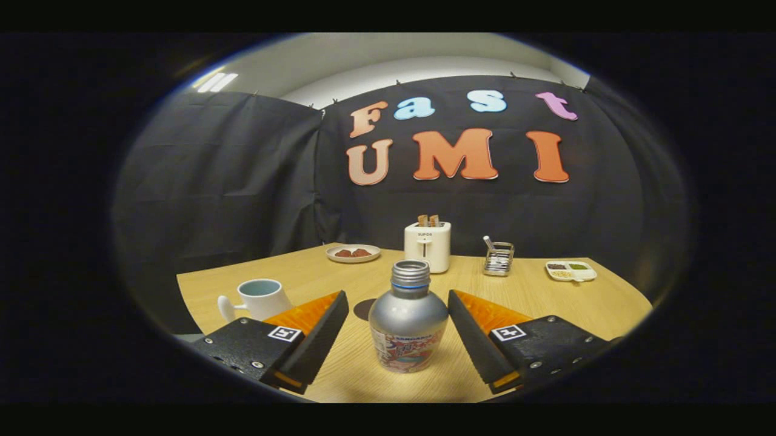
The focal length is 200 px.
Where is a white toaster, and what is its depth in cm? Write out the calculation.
Location: (427, 240)
Opposite edges: (404, 246), (450, 247)
Apparent size = √((450 - 404)² + (247 - 246)²) = 46 px
Real size ≈ 12.9 cm
Depth = focal length · real size / apparent size = 200 · 12.9 / 46 = 56.1 cm
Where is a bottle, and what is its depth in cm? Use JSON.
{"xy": [408, 312], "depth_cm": 13.5}
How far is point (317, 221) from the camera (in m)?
1.128
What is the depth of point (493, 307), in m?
0.110
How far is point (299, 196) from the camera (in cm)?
102.0
